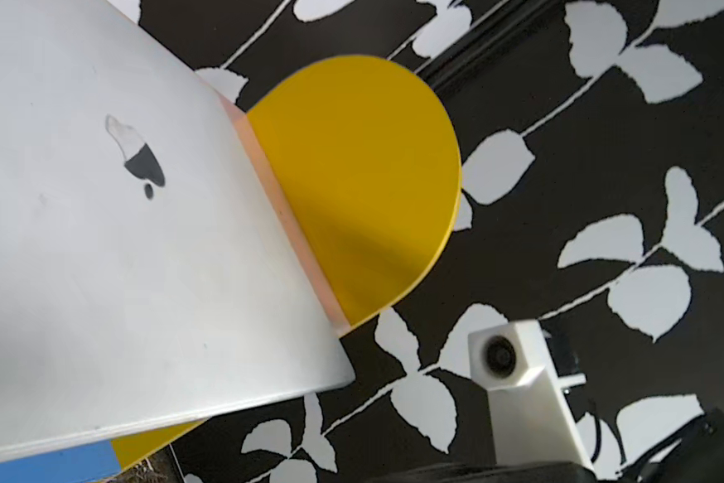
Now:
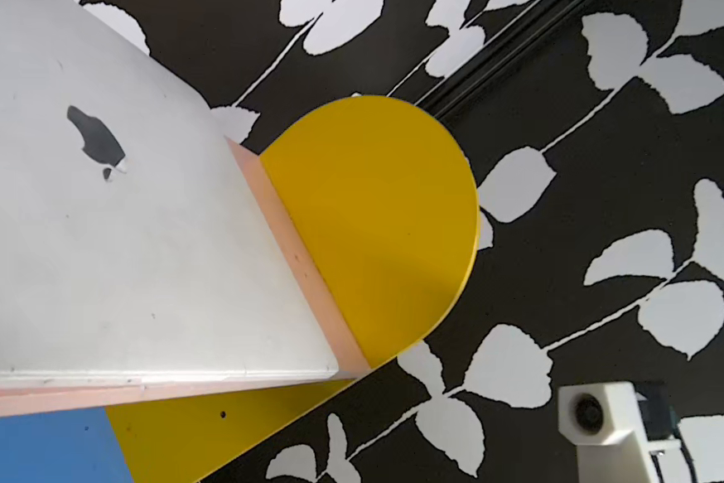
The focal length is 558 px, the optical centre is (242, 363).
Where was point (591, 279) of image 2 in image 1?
[564, 262]
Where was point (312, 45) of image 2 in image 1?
[303, 11]
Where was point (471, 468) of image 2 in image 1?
[443, 445]
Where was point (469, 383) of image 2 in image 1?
[443, 361]
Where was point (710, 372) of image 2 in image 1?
[674, 354]
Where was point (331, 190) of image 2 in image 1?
[317, 148]
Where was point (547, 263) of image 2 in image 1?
[522, 245]
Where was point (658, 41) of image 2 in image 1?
[637, 31]
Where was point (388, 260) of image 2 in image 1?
[370, 219]
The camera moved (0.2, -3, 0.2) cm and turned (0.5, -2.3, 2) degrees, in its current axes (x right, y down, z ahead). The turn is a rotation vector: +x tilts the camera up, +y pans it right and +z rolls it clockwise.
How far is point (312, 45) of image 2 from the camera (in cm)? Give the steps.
Match in image 1: (303, 11)
Lens distortion: small, but non-square pixels can throw off triangulation
Estimated depth ~ 54.9 cm
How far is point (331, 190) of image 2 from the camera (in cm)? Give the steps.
Match in image 1: (317, 148)
Lens distortion: small, but non-square pixels can throw off triangulation
Estimated depth ~ 44.3 cm
